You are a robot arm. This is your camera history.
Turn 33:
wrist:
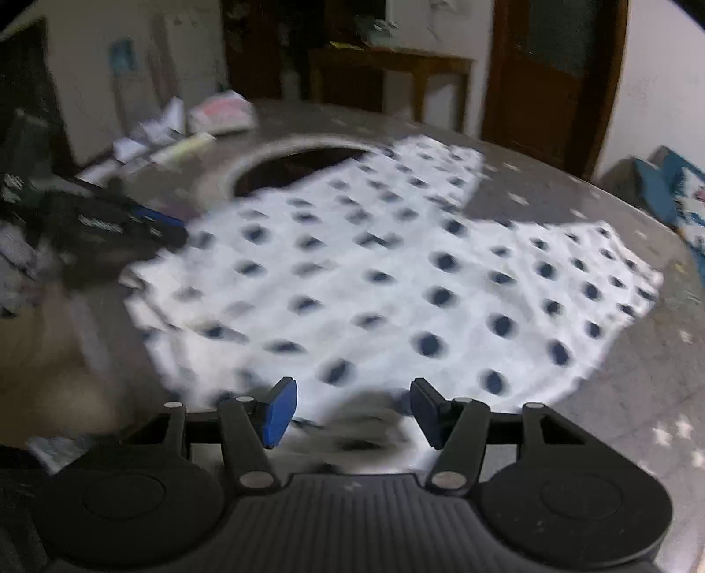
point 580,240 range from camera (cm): 32.5
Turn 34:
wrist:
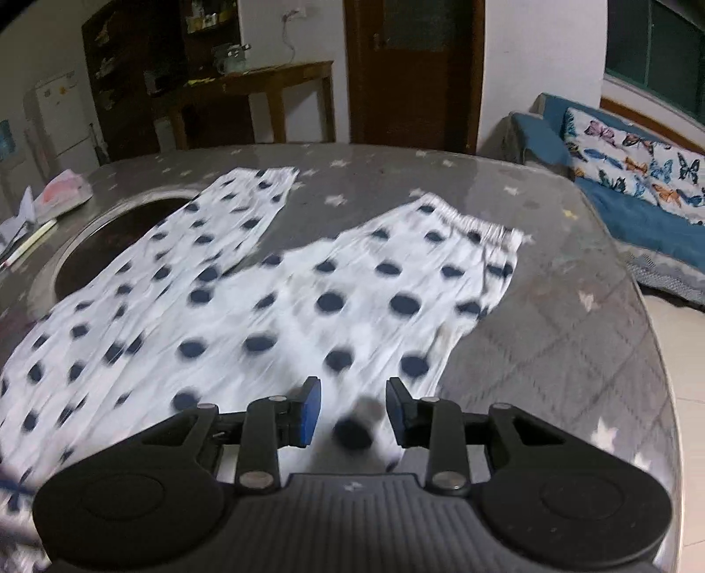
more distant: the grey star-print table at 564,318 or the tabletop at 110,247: tabletop
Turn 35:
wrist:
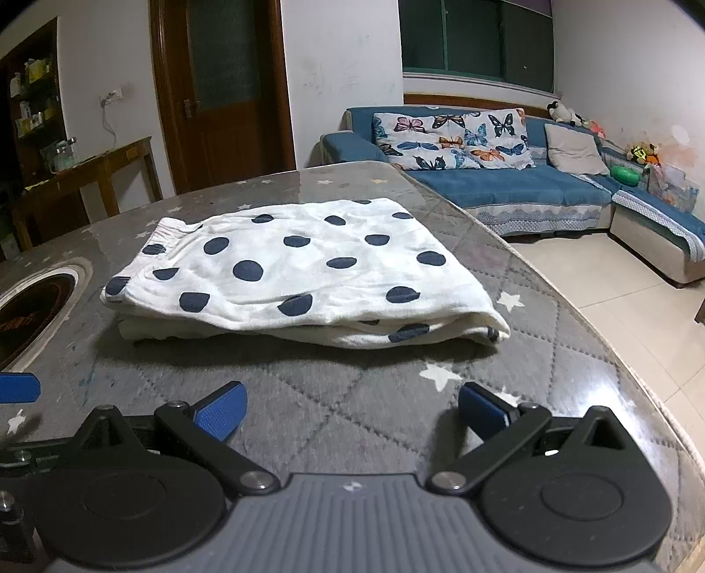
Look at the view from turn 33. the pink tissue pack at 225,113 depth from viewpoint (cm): 54.0
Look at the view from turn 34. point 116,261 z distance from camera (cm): 32.1
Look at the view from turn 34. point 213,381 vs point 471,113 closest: point 213,381
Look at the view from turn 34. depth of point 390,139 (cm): 218.9
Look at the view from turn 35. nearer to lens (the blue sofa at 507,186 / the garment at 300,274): garment
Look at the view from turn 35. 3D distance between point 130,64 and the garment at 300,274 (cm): 238.9
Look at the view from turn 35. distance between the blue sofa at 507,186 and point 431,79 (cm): 134.5
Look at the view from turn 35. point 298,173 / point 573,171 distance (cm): 236.0
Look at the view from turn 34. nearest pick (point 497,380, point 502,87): point 497,380
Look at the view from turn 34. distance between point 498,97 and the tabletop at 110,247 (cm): 207.2
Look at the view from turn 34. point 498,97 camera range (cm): 154.6
